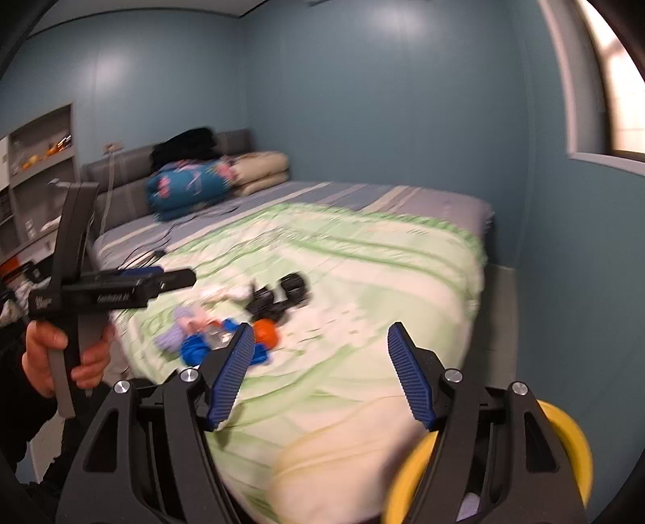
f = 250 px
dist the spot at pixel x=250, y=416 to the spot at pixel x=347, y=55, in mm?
Somewhere around 2208 mm.
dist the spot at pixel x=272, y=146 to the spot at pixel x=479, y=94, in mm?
Somewhere around 1975 mm.
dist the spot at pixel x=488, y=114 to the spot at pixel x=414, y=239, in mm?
Somewhere around 1244 mm.
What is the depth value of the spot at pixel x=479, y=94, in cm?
Around 107.4 cm.
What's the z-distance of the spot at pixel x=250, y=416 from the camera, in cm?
27.2 cm from the camera.
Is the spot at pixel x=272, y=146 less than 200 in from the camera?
yes
